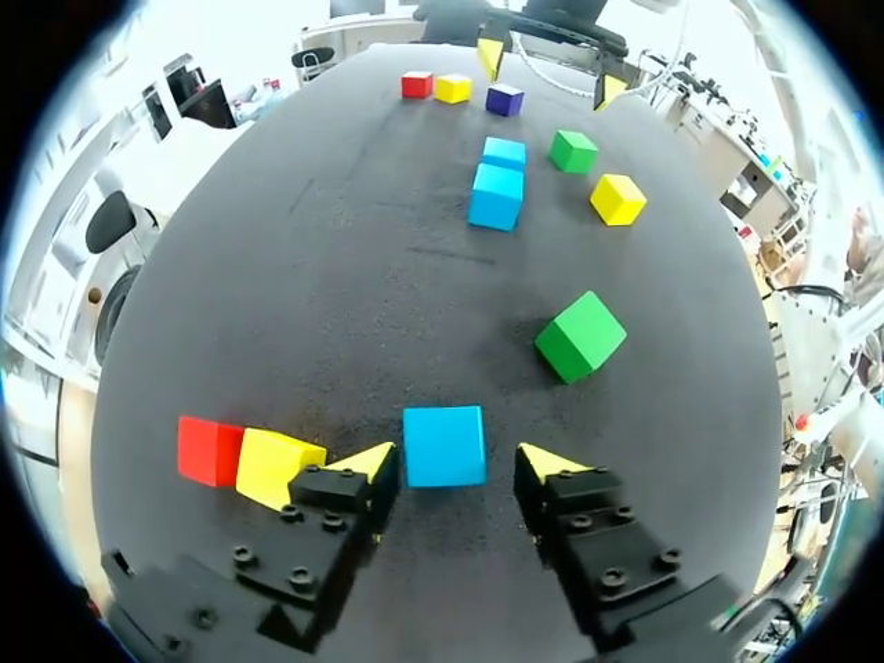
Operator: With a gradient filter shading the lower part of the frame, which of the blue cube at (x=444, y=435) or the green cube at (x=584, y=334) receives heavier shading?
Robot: the blue cube
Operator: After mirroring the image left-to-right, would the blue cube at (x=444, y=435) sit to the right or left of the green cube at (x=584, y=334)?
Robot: right
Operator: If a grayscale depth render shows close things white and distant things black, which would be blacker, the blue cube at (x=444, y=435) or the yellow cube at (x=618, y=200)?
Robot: the yellow cube
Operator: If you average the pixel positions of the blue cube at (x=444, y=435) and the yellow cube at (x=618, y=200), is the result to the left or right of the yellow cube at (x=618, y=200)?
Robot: left
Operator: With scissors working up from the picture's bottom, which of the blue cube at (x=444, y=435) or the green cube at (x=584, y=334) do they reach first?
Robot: the blue cube
